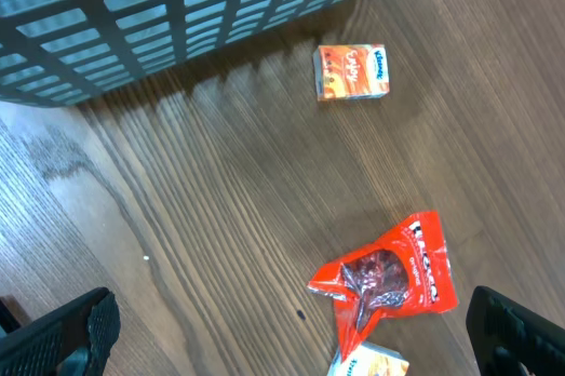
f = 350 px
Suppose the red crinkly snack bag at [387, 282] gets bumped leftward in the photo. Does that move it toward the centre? yes
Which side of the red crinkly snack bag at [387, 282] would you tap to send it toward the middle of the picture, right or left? right
